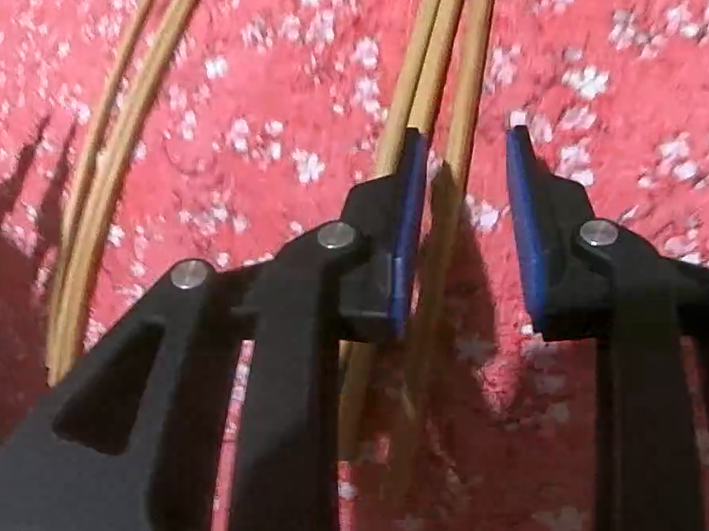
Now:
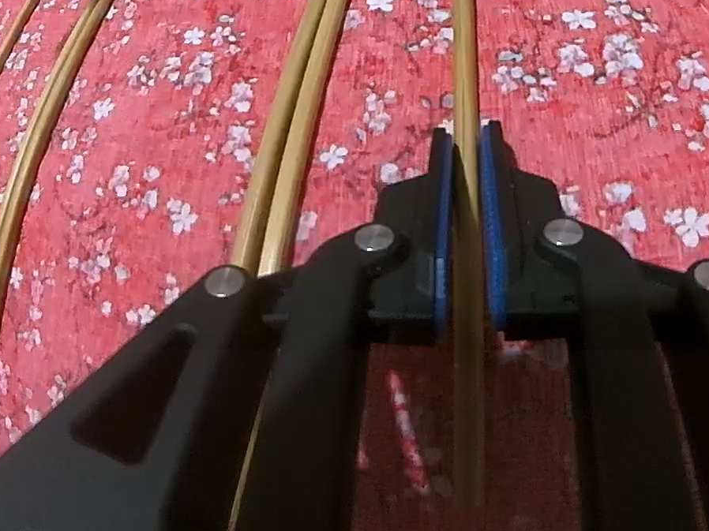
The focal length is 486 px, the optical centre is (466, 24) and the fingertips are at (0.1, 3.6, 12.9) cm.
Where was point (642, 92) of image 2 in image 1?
out of view
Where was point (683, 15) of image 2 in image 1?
out of view
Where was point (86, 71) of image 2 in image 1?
[193, 32]
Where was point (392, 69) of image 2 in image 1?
[516, 26]
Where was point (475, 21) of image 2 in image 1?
out of view
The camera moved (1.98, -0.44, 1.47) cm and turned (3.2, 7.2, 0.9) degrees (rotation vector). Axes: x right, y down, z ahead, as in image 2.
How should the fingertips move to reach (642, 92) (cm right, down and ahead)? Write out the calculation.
Same point in image 1: out of view, so can't triangulate
Depth ≈ 13.7 cm
Right of the camera ≈ 5.2 cm
Down from the camera ≈ 2.0 cm
Offset = (right, down, depth) − fingertips = (5.2, 2.0, 13.7) − (0.1, 3.6, 12.9) = (5.1, -1.6, 0.8) cm
If I closed now, would that point be between the fingertips? no
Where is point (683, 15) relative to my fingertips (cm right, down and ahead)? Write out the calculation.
Same point in image 1: out of view, so can't triangulate
Depth ≈ 15.3 cm
Right of the camera ≈ 7.4 cm
Down from the camera ≈ -0.3 cm
Offset = (right, down, depth) − fingertips = (7.4, -0.3, 15.3) − (0.1, 3.6, 12.9) = (7.3, -3.9, 2.4) cm
If I closed now, would that point be between the fingertips? no
